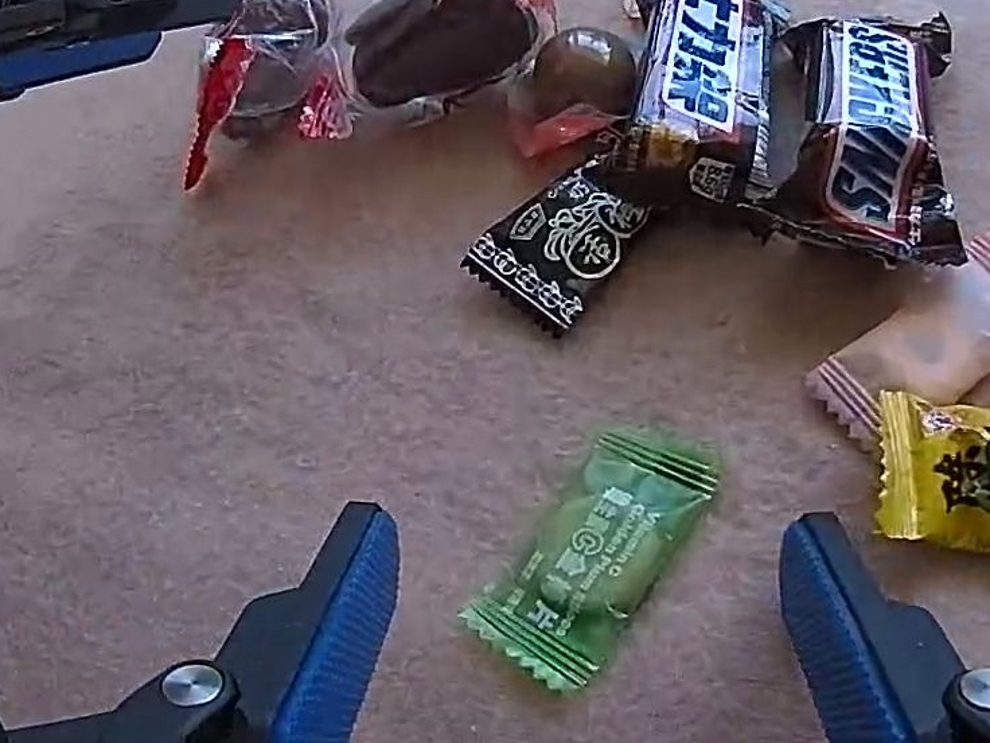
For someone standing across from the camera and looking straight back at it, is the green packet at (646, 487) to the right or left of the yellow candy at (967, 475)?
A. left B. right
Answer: B
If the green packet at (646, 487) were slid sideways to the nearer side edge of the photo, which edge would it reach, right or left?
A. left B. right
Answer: B
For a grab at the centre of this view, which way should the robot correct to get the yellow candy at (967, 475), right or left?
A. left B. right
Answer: B
